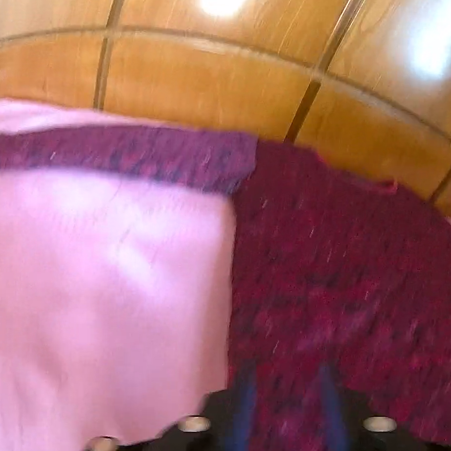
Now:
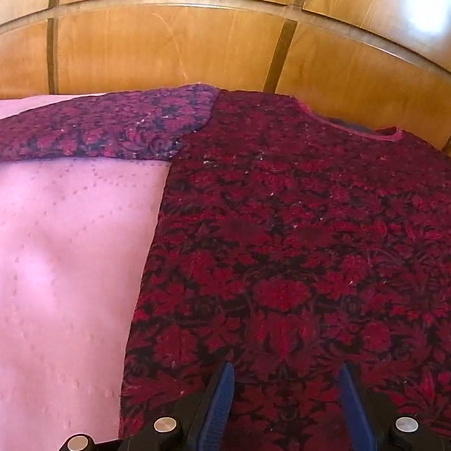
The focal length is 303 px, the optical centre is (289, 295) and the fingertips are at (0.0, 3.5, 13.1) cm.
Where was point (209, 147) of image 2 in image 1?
[264, 192]
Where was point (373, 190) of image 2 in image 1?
[378, 233]
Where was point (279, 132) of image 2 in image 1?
[310, 183]
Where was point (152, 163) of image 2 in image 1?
[217, 197]
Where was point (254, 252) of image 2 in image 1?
[297, 276]
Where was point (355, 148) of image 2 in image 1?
[364, 199]
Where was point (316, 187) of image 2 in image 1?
[338, 229]
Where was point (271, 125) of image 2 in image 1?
[303, 176]
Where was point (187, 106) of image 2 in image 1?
[236, 152]
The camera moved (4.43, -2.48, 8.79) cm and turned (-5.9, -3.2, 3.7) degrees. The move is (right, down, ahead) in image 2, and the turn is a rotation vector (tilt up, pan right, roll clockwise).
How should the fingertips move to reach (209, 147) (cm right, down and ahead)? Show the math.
In image 1: (264, 192)
Lens distortion: too large to triangulate
Depth ≈ 21.4 cm
Right of the camera ≈ -6.3 cm
Down from the camera ≈ -11.7 cm
From the fingertips = (right, down, depth) - fingertips = (-6.3, -11.7, 21.4) - (0.0, 3.5, 13.1) = (-6.3, -15.2, 8.3) cm
Between the fingers? no
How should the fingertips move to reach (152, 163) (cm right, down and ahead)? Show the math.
In image 1: (217, 197)
Lens distortion: too large to triangulate
Depth ≈ 21.2 cm
Right of the camera ≈ -11.2 cm
Down from the camera ≈ -10.8 cm
From the fingertips = (right, down, depth) - fingertips = (-11.2, -10.8, 21.2) - (0.0, 3.5, 13.1) = (-11.2, -14.3, 8.1) cm
Between the fingers? no
